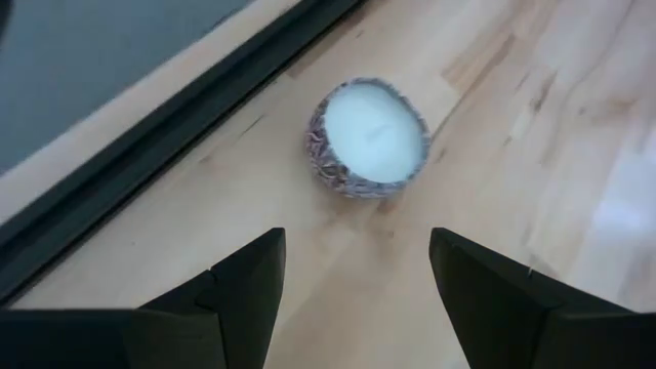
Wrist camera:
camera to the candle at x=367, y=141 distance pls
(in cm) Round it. 17 centimeters
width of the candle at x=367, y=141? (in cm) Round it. 6 centimeters
